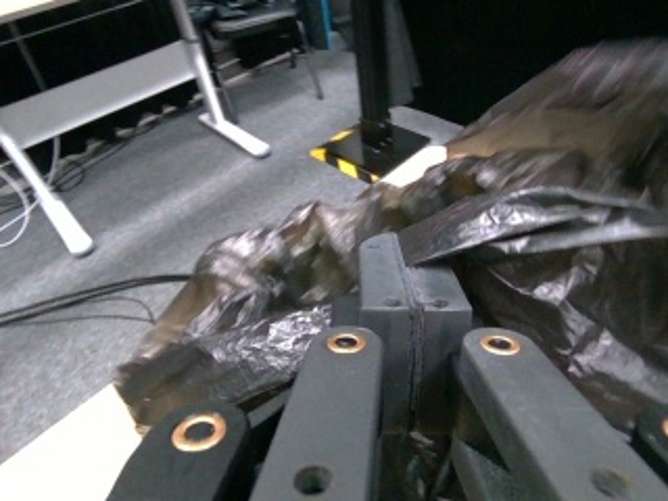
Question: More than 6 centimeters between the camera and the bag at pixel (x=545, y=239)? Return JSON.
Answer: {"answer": true}

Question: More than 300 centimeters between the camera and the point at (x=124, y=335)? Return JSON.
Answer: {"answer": false}

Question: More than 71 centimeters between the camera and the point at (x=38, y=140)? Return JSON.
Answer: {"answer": true}

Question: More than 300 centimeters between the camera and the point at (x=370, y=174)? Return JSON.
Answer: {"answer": false}

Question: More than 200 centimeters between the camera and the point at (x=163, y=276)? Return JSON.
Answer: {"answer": false}

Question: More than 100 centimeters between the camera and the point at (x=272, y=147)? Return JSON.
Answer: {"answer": true}

